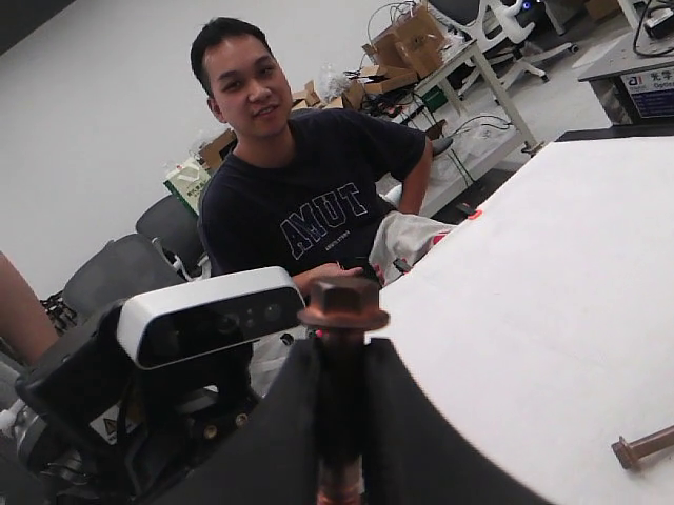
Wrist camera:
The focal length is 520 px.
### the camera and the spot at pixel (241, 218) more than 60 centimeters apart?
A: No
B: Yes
B

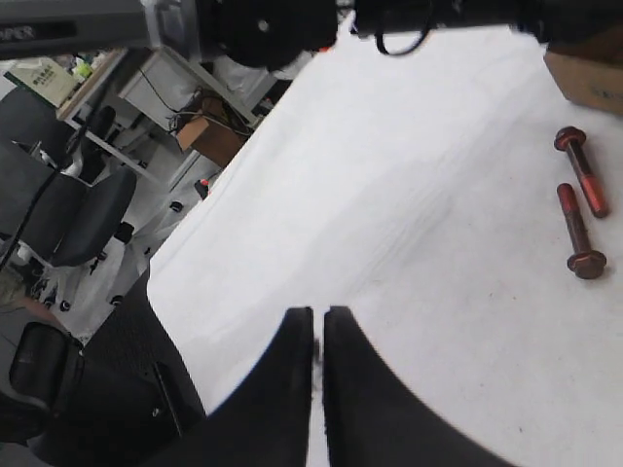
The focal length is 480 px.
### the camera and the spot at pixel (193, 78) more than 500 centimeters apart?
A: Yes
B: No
B

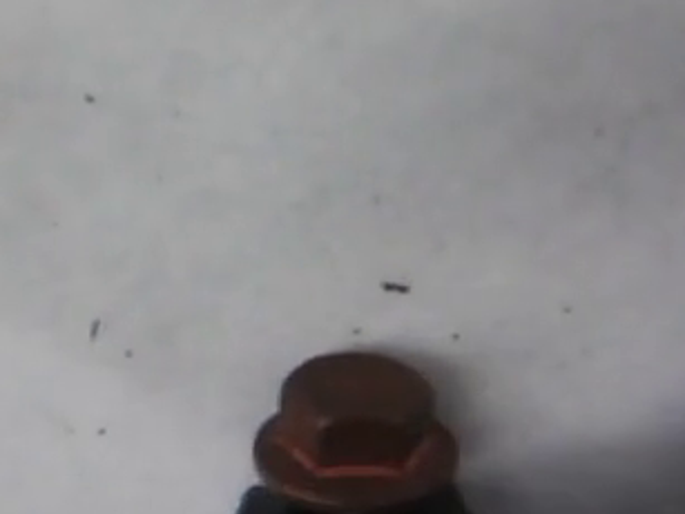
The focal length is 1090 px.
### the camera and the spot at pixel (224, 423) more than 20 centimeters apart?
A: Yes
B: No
B

